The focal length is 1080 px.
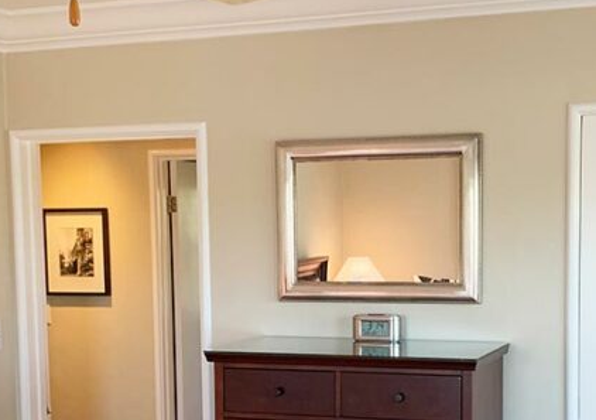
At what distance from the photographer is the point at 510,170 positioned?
12.3 feet

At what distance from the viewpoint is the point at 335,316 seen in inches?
156

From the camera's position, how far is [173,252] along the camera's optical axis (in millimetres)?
5443

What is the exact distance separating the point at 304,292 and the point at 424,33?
3.34 ft

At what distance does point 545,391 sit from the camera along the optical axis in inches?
145

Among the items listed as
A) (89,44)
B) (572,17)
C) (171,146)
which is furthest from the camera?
(171,146)

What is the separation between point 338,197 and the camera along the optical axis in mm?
3946

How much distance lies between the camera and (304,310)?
4.02m

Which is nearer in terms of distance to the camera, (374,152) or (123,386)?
(374,152)

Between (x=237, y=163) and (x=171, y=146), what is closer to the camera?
(x=237, y=163)

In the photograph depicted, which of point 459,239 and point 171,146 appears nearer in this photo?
point 459,239

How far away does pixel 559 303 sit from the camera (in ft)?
12.0

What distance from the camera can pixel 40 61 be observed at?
442cm

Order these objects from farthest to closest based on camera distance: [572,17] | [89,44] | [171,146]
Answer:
[171,146] → [89,44] → [572,17]

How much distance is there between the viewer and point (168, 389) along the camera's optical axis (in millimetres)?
5383

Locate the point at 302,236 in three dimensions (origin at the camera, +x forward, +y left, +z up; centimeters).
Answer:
(401, -2, -10)

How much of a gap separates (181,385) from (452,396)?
2384 millimetres

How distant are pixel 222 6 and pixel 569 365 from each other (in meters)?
1.80

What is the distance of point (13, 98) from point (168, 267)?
1.30 m

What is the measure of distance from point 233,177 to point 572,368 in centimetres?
144

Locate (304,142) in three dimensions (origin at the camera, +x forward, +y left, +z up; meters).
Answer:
(3.99, -0.02, 0.24)

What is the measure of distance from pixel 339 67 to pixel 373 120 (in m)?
0.23

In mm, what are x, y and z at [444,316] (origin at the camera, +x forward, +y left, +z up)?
(3803, -519, -376)
